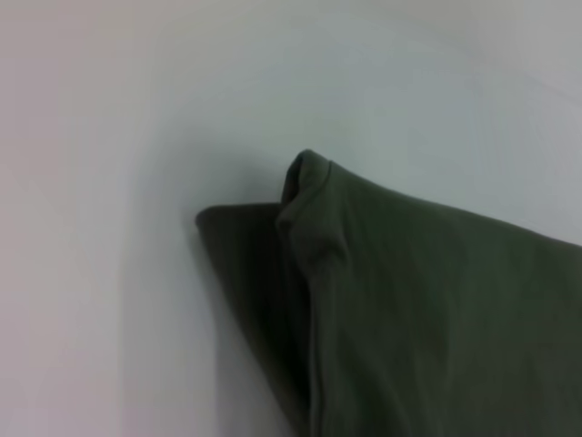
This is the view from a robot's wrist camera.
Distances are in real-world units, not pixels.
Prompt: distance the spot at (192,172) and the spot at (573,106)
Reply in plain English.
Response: Straight-line distance, the spot at (192,172) to the spot at (573,106): 39.4 centimetres.

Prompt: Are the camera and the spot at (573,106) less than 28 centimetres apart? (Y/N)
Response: N.

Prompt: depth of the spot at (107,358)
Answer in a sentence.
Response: The image puts the spot at (107,358) at a depth of 18.0 centimetres.

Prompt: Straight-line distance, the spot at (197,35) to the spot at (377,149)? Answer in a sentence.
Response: The estimated distance from the spot at (377,149) to the spot at (197,35) is 11.3 centimetres.

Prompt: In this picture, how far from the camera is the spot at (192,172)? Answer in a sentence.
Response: The z-distance from the camera to the spot at (192,172) is 23.0 centimetres.

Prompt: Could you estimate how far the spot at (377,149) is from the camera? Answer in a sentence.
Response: The spot at (377,149) is at a depth of 30.8 centimetres.

